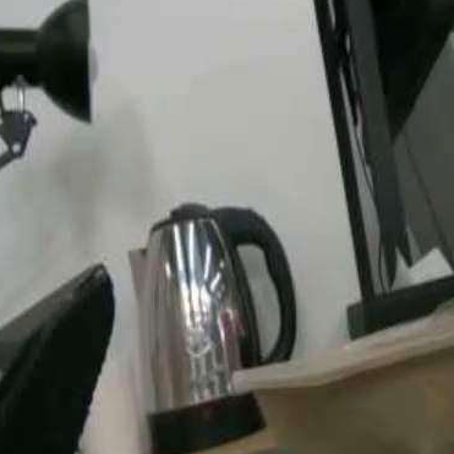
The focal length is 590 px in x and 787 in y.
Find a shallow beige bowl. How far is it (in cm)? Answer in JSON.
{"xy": [406, 420], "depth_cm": 26.9}
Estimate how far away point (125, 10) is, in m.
0.92
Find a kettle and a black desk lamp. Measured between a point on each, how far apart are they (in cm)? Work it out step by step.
Kettle: at (198, 322), depth ≈ 72.8 cm
Black desk lamp: at (48, 59), depth ≈ 69.6 cm
Difference in the image plane ≈ 29.4 cm
Depth difference = 72.8 − 69.6 = 3.2 cm
Total distance = √(difference in the image plane² + depth difference²) = √(29.4² + 3.2²) = 29.6 cm
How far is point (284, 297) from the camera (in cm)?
80.2
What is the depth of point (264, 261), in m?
0.82
